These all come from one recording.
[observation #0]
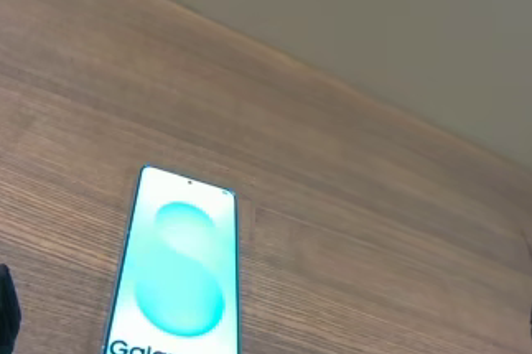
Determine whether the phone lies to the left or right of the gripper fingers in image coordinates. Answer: left
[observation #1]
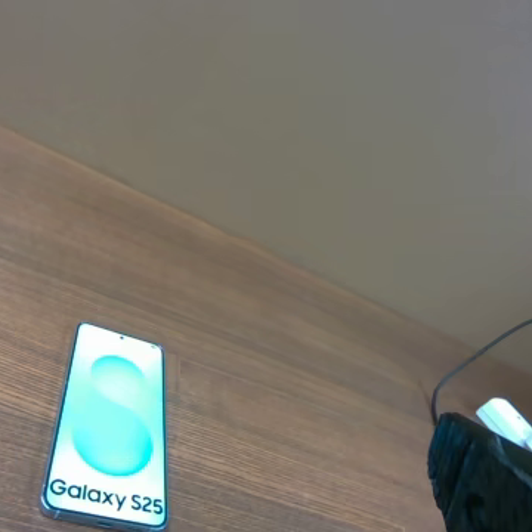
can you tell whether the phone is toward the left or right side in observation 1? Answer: left
